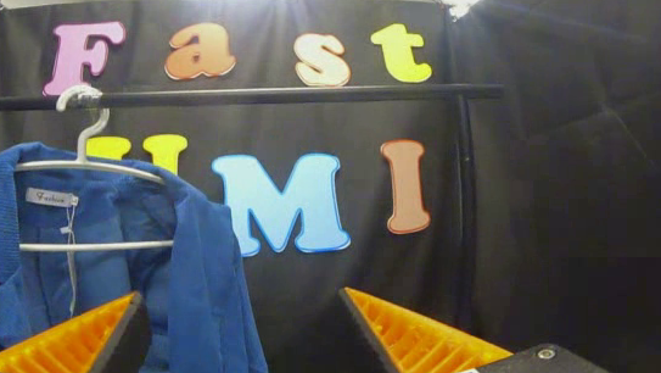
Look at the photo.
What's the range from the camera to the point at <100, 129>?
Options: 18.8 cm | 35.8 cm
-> 35.8 cm
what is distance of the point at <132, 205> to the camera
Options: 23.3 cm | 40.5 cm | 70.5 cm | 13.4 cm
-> 40.5 cm
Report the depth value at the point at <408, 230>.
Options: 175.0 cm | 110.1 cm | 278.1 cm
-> 110.1 cm
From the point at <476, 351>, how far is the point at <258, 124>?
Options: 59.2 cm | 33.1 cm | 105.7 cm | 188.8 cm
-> 105.7 cm
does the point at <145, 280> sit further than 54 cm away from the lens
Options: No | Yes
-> No
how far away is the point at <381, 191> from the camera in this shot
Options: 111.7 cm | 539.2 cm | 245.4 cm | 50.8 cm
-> 111.7 cm
